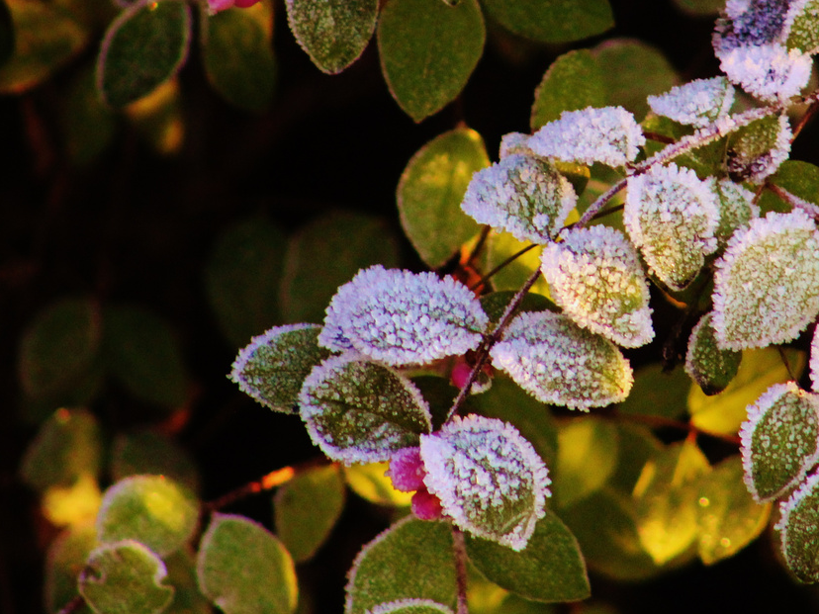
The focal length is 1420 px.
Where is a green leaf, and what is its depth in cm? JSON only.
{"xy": [438, 194], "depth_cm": 22.4}
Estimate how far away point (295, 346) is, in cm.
19.2
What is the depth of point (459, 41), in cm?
20.9
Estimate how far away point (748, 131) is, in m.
0.187
